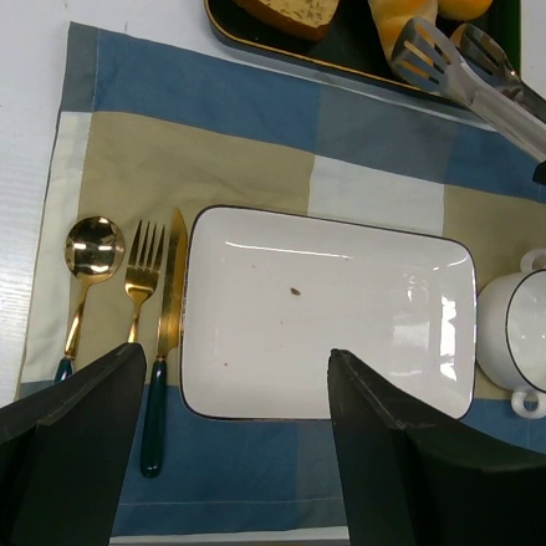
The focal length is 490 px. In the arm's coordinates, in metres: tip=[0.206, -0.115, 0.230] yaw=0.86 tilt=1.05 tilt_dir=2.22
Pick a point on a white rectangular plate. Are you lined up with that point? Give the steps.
White rectangular plate: at (284, 289)
Spot straight below the gripper: (143, 361)
Error right in the picture ≈ 0.106 m
Error up in the picture ≈ 0.057 m
Picture right, in the arm's axes = (cos(yaw), sin(yaw)) = (cos(0.86), sin(0.86)) = (0.652, 0.758)
Picture up, in the arm's axes = (-sin(yaw), cos(yaw)) = (-0.758, 0.652)
Move = error right × picture right + error up × picture up = 0.106 × (0.652, 0.758) + 0.057 × (-0.758, 0.652) = (0.026, 0.118) m
Target = tip + move = (0.206, -0.115) + (0.026, 0.118) = (0.232, 0.003) m
Length of the move = √(0.026² + 0.118²) = 0.121 m
Lined up (within 0.02 m)? 0.121 ≥ 0.02, so no
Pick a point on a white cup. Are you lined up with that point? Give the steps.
White cup: at (539, 336)
Spot straight below the gripper: (143, 361)
Error right in the picture ≈ 0.361 m
Error up in the picture ≈ 0.025 m
Picture right, in the arm's axes = (cos(yaw), sin(yaw)) = (cos(0.86), sin(0.86)) = (0.652, 0.758)
Picture up, in the arm's axes = (-sin(yaw), cos(yaw)) = (-0.758, 0.652)
Move = error right × picture right + error up × picture up = 0.361 × (0.652, 0.758) + 0.025 × (-0.758, 0.652) = (0.216, 0.290) m
Target = tip + move = (0.206, -0.115) + (0.216, 0.290) = (0.422, 0.175) m
Length of the move = √(0.216² + 0.290²) = 0.362 m
Lined up (within 0.02 m)? 0.362 ≥ 0.02, so no
